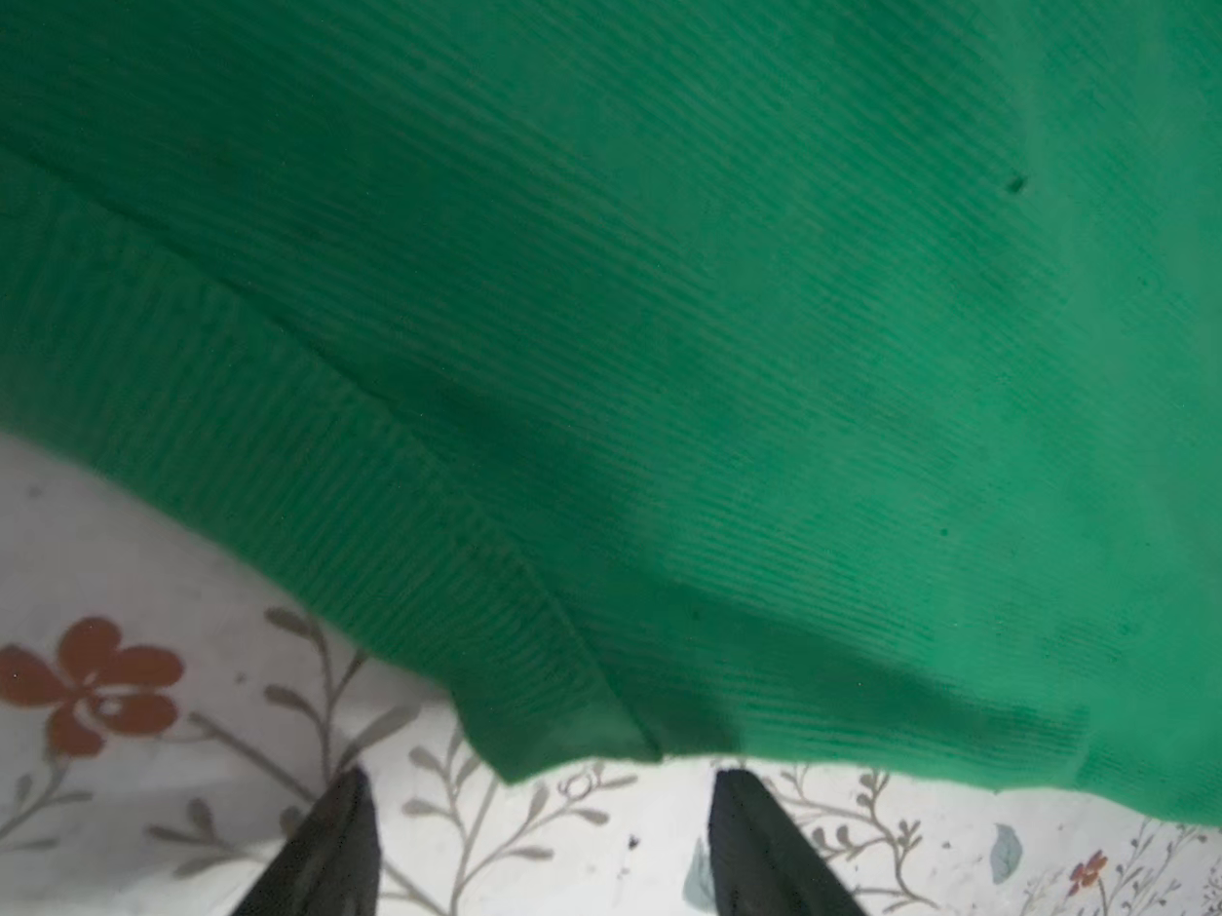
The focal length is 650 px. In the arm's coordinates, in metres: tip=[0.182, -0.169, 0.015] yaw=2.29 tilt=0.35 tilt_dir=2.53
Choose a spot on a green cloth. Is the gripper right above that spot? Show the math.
Green cloth: pixel (823, 304)
Going straight down, the gripper lands at: (529, 770)
Error right in the image ≈ 0.040 m
Error up in the image ≈ 0.066 m
Image right, in the arm's axes = (cos(yaw), sin(yaw)) = (cos(2.29), sin(2.29)) = (-0.659, 0.752)
Image up, in the arm's axes = (-sin(yaw), cos(yaw)) = (-0.752, -0.659)
Move = error right · image right + error up · image up = 0.040 · (-0.659, 0.752) + 0.066 · (-0.752, -0.659) = (-0.076, -0.013) m
New position = tip + move = (0.182, -0.169) + (-0.076, -0.013) = (0.106, -0.182) m
Distance to move = √((-0.076)² + (-0.013)²) = 0.077 m
Lined up (within 0.02 m)? 0.077 ≥ 0.02, so no
